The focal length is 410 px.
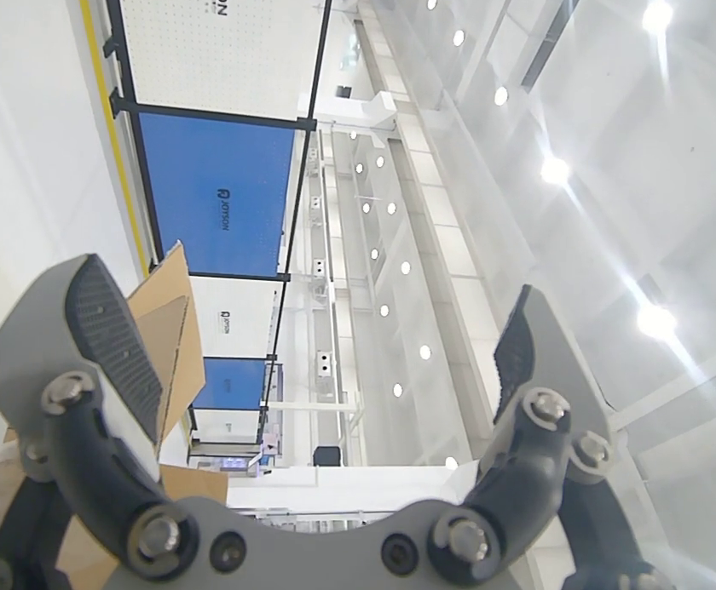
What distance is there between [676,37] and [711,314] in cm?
259.6

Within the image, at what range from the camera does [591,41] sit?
14.831 ft

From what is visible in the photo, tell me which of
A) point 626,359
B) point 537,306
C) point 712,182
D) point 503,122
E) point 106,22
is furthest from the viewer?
point 503,122

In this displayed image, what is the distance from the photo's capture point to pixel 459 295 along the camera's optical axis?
6058 millimetres

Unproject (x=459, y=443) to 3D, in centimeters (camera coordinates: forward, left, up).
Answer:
(591.8, -138.9, -205.4)

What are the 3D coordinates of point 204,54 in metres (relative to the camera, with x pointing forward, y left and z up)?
(1.976, 0.802, 1.276)

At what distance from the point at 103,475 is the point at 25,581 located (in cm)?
2.2

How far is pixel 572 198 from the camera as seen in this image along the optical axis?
4986 mm

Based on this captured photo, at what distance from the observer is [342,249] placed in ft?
26.22

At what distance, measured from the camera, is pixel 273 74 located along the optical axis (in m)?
2.12

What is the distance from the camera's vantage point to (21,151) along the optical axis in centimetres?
132.8

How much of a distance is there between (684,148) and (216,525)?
5.09 metres

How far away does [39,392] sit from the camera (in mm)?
75

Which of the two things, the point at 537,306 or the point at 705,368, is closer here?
the point at 537,306

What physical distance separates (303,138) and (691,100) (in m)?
3.71

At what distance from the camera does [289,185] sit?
8.895 feet

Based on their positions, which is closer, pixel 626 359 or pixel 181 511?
pixel 181 511

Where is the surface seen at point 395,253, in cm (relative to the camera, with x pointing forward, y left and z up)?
(742.0, -66.5, 75.4)

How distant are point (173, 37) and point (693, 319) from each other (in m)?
4.83

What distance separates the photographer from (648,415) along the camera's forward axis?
4.43m

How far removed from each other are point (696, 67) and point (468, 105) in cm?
316.1

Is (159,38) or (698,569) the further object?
(698,569)

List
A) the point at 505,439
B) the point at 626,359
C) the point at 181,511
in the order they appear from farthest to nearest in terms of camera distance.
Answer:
the point at 626,359, the point at 505,439, the point at 181,511
